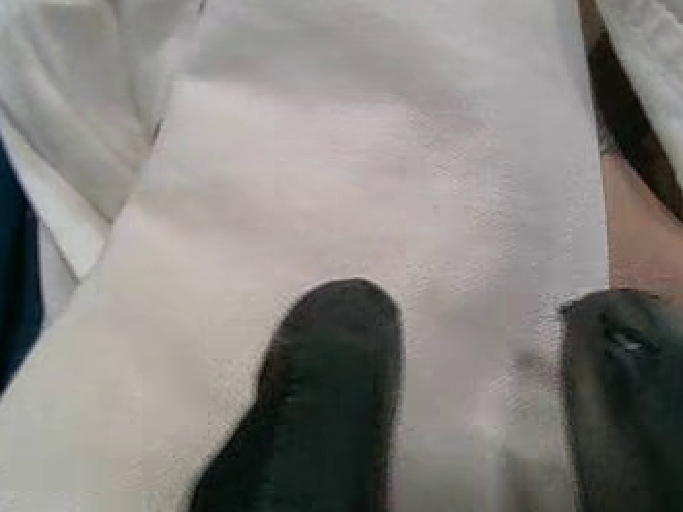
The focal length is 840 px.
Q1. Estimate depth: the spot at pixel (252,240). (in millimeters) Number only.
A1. 123

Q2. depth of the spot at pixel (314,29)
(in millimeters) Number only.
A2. 137

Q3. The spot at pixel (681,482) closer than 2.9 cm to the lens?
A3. Nope.

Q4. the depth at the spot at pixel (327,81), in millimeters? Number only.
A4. 135

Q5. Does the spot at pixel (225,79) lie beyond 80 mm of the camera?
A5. Yep.

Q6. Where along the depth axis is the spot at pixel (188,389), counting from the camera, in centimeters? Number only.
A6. 11.0

